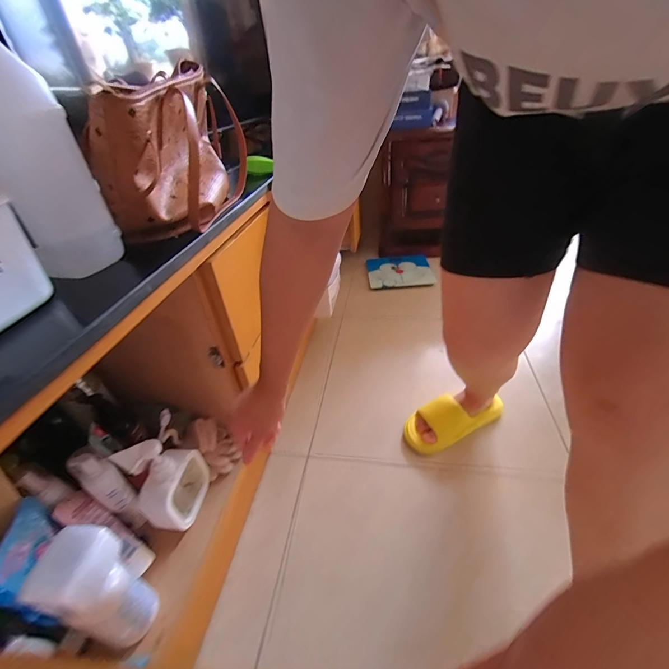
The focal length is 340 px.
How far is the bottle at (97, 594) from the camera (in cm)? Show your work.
Opposite edges: (42, 554), (157, 614)
Actual span ≈ 16.8 cm
Span in the image = √((157 - 42)² + (614 - 554)²) = 130 px
Depth = focal length × actual span / span in the image = 340 × 16.8 / 130 = 43.9 cm
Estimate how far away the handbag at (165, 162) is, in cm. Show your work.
Opposite edges: (178, 63), (177, 235)
Actual span ≈ 26.1 cm
Span in the image = √((178 - 177)² + (235 - 63)²) = 172 px
Depth = focal length × actual span / span in the image = 340 × 26.1 / 172 = 51.6 cm
